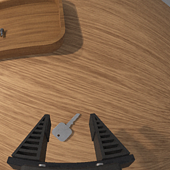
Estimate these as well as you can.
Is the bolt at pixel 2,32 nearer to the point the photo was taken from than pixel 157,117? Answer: Yes.
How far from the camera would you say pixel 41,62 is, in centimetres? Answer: The depth is 19.1 centimetres.
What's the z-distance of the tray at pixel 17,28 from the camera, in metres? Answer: I'd estimate 0.194 metres.
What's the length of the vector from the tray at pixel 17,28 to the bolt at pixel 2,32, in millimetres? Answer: Straight line: 38 millimetres.
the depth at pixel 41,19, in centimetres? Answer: It's roughly 21.3 centimetres from the lens.
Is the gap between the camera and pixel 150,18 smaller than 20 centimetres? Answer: No.
